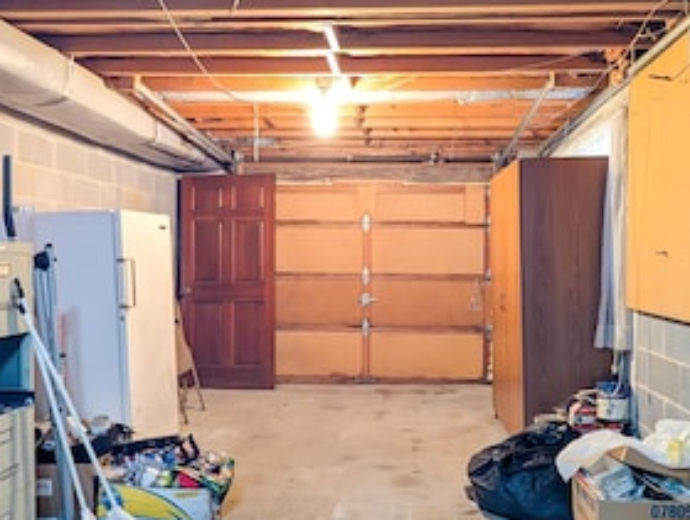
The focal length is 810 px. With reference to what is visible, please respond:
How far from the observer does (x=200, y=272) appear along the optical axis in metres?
7.57

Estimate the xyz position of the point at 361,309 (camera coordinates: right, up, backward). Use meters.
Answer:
(0.13, -0.51, -8.10)

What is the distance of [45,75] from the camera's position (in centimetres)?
370

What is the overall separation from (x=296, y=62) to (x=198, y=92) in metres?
1.03

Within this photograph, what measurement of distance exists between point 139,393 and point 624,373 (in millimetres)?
2664

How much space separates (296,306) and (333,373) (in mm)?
758

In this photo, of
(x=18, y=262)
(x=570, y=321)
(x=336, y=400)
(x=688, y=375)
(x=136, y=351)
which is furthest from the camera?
(x=336, y=400)

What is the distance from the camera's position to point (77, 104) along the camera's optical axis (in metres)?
4.15

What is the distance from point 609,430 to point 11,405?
109 inches

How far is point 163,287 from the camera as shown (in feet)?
15.5

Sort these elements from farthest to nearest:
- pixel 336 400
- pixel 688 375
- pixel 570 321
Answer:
pixel 336 400 > pixel 570 321 > pixel 688 375

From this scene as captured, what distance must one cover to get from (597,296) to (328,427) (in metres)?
2.06

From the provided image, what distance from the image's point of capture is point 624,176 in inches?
181

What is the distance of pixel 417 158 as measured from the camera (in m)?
8.61

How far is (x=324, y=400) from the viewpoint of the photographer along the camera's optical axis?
7.07 meters

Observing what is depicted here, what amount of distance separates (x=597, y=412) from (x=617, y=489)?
1064 millimetres

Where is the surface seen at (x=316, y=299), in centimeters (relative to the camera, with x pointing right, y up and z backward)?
(-31, -41, -811)

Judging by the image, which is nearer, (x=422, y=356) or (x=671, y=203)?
(x=671, y=203)

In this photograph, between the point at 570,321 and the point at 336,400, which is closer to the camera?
the point at 570,321

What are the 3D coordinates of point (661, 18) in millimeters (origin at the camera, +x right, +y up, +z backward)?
(1391, 1067, -3990)

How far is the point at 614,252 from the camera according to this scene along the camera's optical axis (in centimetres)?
480

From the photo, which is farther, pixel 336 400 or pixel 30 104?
pixel 336 400

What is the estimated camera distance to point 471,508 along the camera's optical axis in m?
3.98
